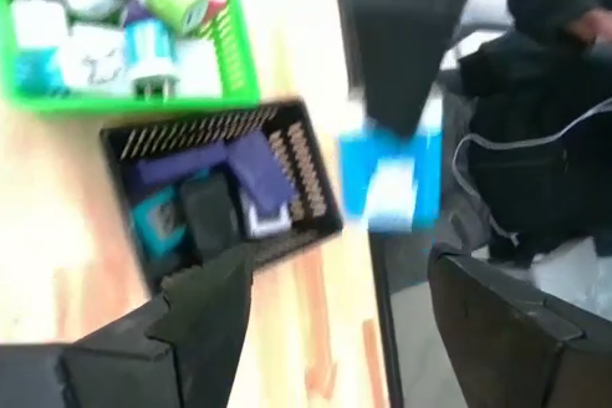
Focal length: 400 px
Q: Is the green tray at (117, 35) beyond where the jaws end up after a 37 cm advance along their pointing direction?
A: no
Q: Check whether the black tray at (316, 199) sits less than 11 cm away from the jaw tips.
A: no
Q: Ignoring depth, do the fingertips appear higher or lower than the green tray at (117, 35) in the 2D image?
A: lower
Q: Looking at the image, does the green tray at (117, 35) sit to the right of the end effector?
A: no
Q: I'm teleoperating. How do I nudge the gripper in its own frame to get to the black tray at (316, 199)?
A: left: 0.2 cm, down: 6.4 cm, forward: 20.6 cm
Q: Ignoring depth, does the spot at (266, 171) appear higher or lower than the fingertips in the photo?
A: higher
